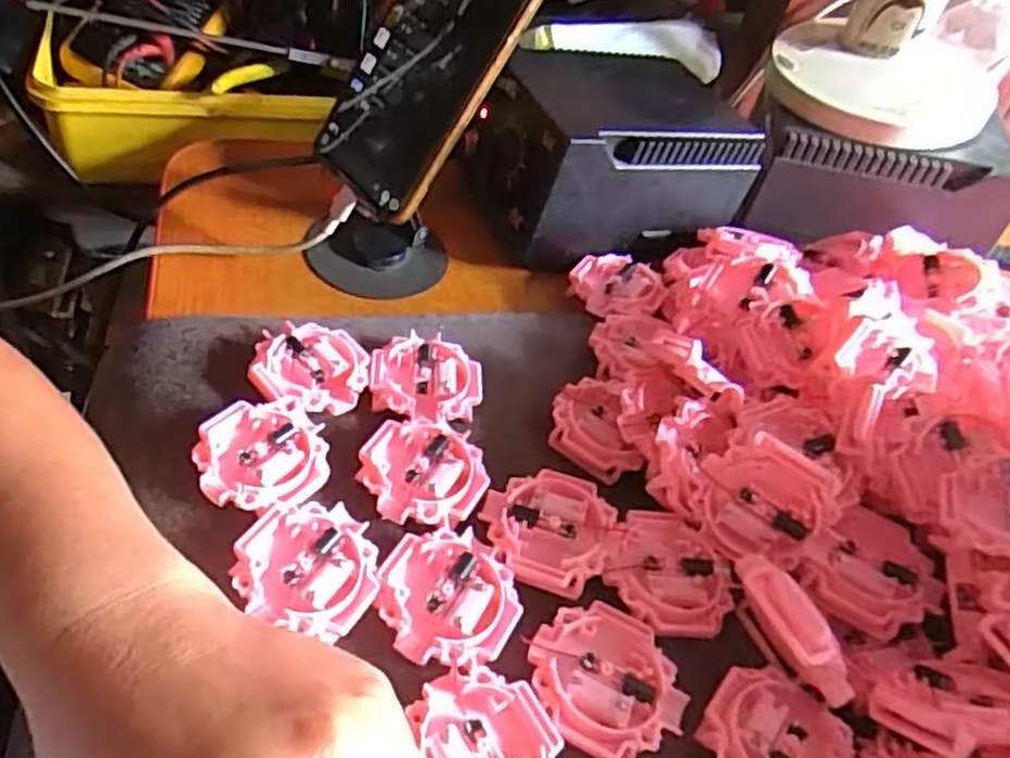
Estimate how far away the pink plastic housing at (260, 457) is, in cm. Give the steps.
Edge pixels: (191, 457), (327, 457)
Actual size ≈ 5.6 cm
Apparent size = 327 - 191 = 136 px
Focal length ≈ 760 px
Depth = focal length × actual size / apparent size = 760 × 5.6 / 136 = 31.3 cm
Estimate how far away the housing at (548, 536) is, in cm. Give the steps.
Edge pixels: (483, 507), (606, 551)
Actual size ≈ 5.4 cm
Apparent size = √((606 - 483)² + (551 - 507)²) = 131 px
Depth = focal length × actual size / apparent size = 760 × 5.4 / 131 = 31.3 cm
